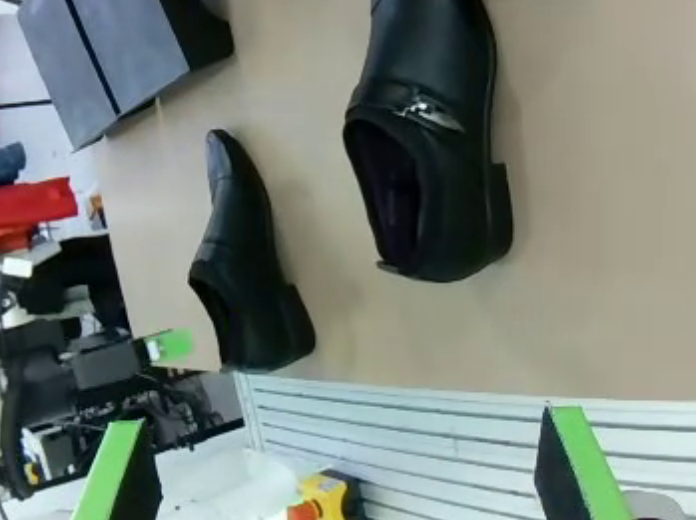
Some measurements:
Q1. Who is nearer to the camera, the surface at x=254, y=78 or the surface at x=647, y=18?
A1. surface at x=647, y=18

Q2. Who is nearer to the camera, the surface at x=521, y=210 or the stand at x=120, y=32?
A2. surface at x=521, y=210

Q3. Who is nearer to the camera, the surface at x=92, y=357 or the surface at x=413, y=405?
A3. surface at x=92, y=357

